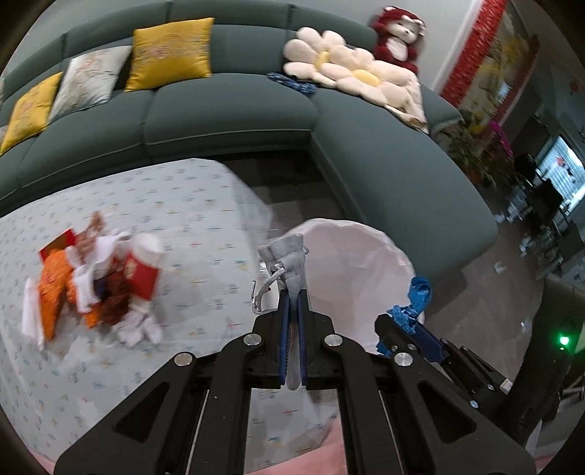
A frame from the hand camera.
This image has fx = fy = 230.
How far into the scene is pixel (204, 344), counting from the camera?
~24.8 cm

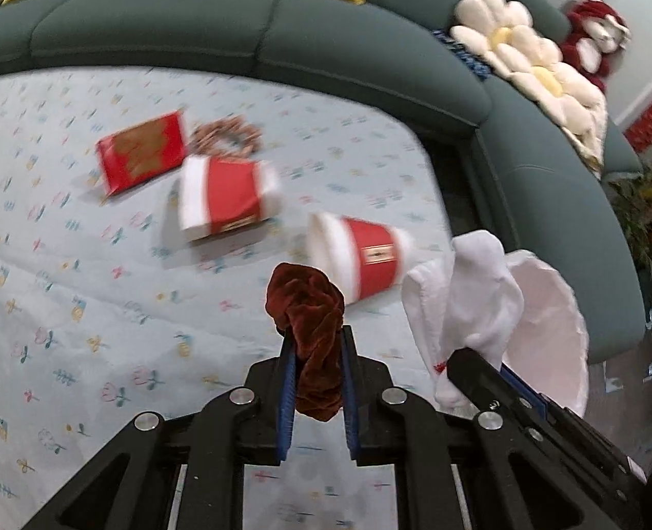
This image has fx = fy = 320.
How far into the scene is pixel (422, 54), counting from the camera?
~74.1 cm

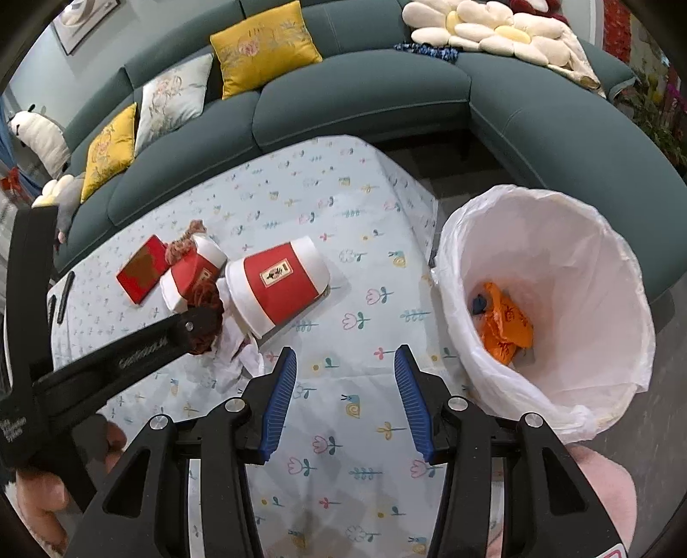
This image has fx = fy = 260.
How far into the scene is pixel (381, 431), counting from the camera?
~18.1 cm

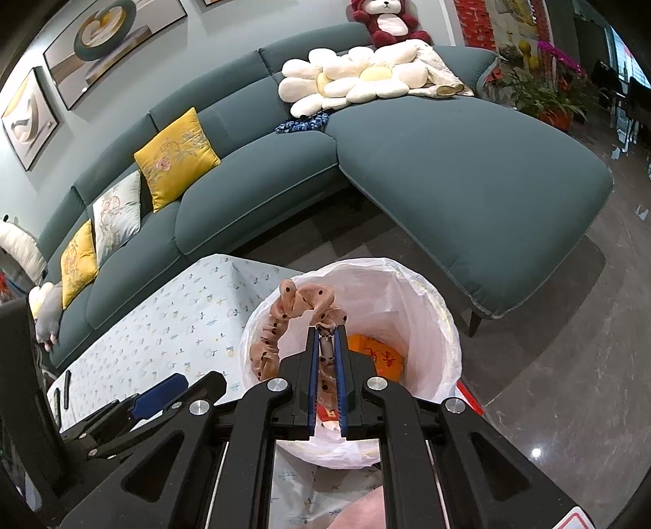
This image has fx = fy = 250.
How far into the scene is pixel (122, 364), counting from the camera?
~40.8 cm

